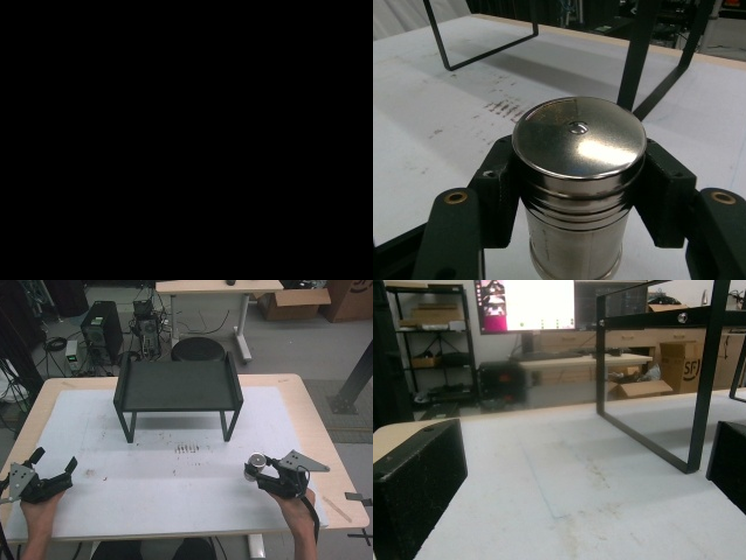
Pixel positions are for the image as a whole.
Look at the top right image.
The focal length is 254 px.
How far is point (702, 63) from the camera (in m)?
0.373
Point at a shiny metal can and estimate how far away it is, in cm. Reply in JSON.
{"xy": [578, 180], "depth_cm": 6.1}
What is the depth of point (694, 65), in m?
0.370
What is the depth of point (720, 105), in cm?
28.7
